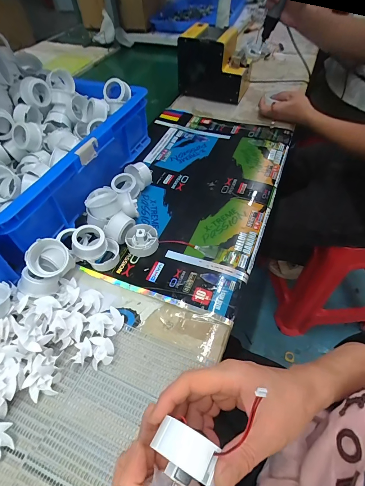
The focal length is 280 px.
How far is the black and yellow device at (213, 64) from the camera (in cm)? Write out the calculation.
Edges: (213, 26), (213, 101)
Physical span ≈ 20.9 cm
Span in pixels = 101 - 26 = 75 px
Depth = focal length × physical span / span in pixels = 280 × 20.9 / 75 = 78.0 cm
